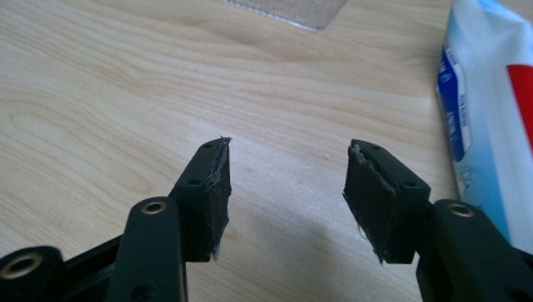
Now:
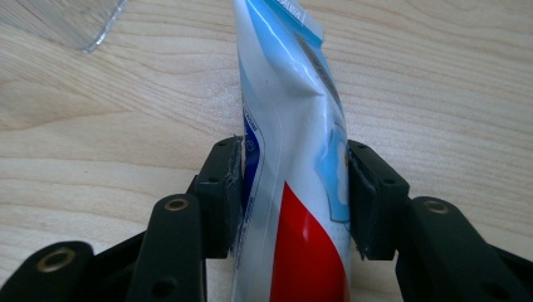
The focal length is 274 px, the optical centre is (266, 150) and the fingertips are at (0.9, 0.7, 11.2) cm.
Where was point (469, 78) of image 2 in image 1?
out of view
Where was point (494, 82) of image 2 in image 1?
out of view
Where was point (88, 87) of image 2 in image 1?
[321, 47]
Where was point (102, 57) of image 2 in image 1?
[327, 34]
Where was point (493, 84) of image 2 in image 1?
out of view
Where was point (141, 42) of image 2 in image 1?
[351, 30]
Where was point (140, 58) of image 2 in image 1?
[352, 37]
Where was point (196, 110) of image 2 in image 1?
[395, 65]
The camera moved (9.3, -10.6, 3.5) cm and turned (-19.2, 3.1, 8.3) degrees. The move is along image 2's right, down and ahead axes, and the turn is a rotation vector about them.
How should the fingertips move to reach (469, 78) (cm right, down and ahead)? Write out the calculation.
In image 1: out of view, so can't triangulate
Depth ≈ 12.0 cm
Right of the camera = (x - centre x) * depth / focal length = (469 - 266) * 12.0 / 274 = 8.9 cm
Down from the camera = (y - centre y) * depth / focal length = (78 - 150) * 12.0 / 274 = -3.2 cm
Offset = (right, down, depth) - fingertips = (8.9, -3.2, 12.0) - (0.9, 0.7, 11.2) = (8.0, -3.9, 0.8) cm
Would closing now pinch that exact spot? no
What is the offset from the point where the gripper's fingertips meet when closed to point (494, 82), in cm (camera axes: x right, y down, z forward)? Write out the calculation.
In image 1: out of view, so can't triangulate
Depth ≈ 11.9 cm
Right of the camera = (x - centre x) * depth / focal length = (494 - 266) * 11.9 / 274 = 9.9 cm
Down from the camera = (y - centre y) * depth / focal length = (82 - 150) * 11.9 / 274 = -3.0 cm
Offset = (right, down, depth) - fingertips = (9.9, -3.0, 11.9) - (0.9, 0.7, 11.2) = (9.0, -3.7, 0.7) cm
Would closing now pinch that exact spot? no
